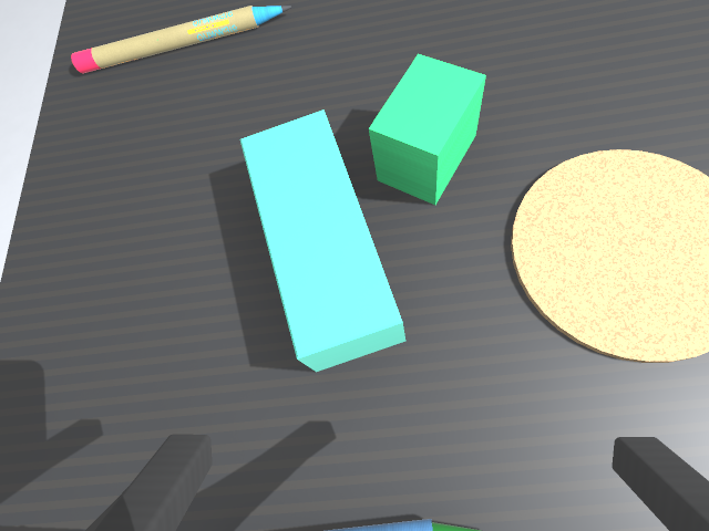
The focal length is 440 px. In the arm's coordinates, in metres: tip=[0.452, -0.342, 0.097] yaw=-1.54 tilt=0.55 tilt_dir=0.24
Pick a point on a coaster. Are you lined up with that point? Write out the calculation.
Coaster: pixel (619, 253)
Spot straight below the gripper: (416, 446)
Gap right in the image ≈ 0.095 m
Gap up in the image ≈ 0.081 m
Image right, in the arm's axes = (cos(yaw), sin(yaw)) = (cos(-1.54), sin(-1.54)) = (0.031, -1.000)
Image up, in the arm's axes = (-sin(yaw), cos(yaw)) = (1.000, 0.031)
Move = gap right × image right + gap up × image up = 0.095 × (0.031, -1.000) + 0.081 × (1.000, 0.031) = (0.084, -0.092) m
Target = tip + move = (0.452, -0.342) + (0.084, -0.092) = (0.536, -0.434) m
Distance to move = √(0.084² + (-0.092)²) = 0.125 m
Lined up (within 0.02 m)? 0.125 ≥ 0.02, so no
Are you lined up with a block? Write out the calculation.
Block: pixel (320, 245)
Spot straight below the gripper: (416, 446)
Gap right in the image ≈ -0.036 m
Gap up in the image ≈ 0.079 m
Image right, in the arm's axes = (cos(yaw), sin(yaw)) = (cos(-1.54), sin(-1.54)) = (0.031, -1.000)
Image up, in the arm's axes = (-sin(yaw), cos(yaw)) = (1.000, 0.031)
Move = gap right × image right + gap up × image up = -0.036 × (0.031, -1.000) + 0.079 × (1.000, 0.031) = (0.078, 0.038) m
Target = tip + move = (0.452, -0.342) + (0.078, 0.038) = (0.530, -0.304) m
Distance to move = √(0.078² + 0.038²) = 0.087 m
Lined up (within 0.02 m)? 0.087 ≥ 0.02, so no
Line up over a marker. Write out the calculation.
Marker: pixel (174, 38)
Spot straight below the gripper: (416, 446)
Gap right in the image ≈ -0.142 m
Gap up in the image ≈ 0.242 m
Image right, in the arm's axes = (cos(yaw), sin(yaw)) = (cos(-1.54), sin(-1.54)) = (0.031, -1.000)
Image up, in the arm's axes = (-sin(yaw), cos(yaw)) = (1.000, 0.031)
Move = gap right × image right + gap up × image up = -0.142 × (0.031, -1.000) + 0.242 × (1.000, 0.031) = (0.238, 0.150) m
Target = tip + move = (0.452, -0.342) + (0.238, 0.150) = (0.690, -0.192) m
Distance to move = √(0.238² + 0.150²) = 0.281 m
Lined up before moving (within 0.02 m)? 0.281 ≥ 0.02, so no
